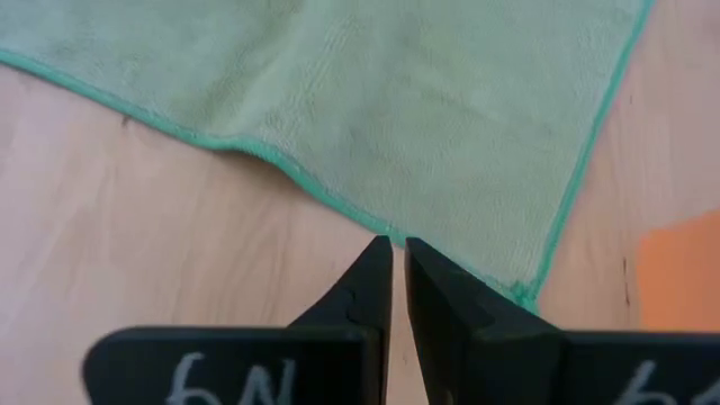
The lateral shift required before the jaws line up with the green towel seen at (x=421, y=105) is 2.5cm right.
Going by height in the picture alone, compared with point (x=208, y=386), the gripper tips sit higher.
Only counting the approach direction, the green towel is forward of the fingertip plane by 11.7cm.
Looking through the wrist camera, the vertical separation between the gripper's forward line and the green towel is 3.5cm up.
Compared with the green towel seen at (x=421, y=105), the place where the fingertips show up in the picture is lower.
